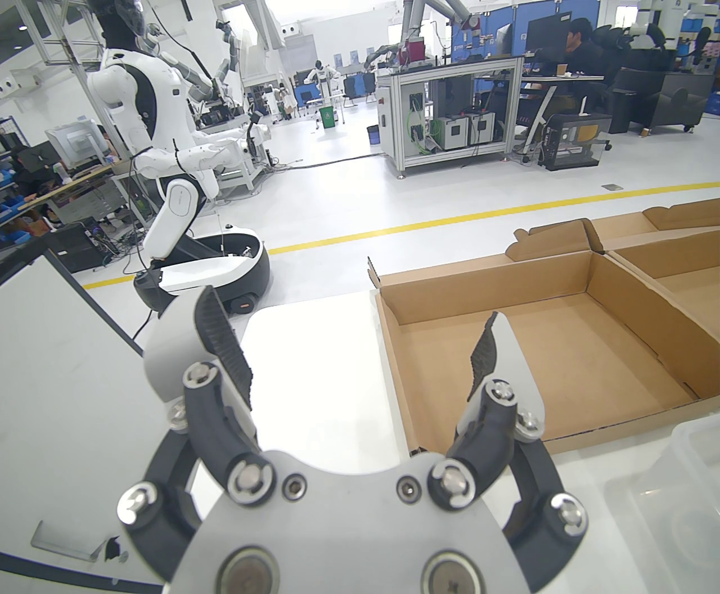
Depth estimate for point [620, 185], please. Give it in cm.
200

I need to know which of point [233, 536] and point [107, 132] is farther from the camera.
point [107, 132]

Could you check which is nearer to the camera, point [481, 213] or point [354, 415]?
point [354, 415]

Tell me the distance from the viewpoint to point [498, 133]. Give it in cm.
278

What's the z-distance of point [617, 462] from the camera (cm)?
23

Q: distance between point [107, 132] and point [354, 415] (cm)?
407

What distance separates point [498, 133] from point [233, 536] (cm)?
367

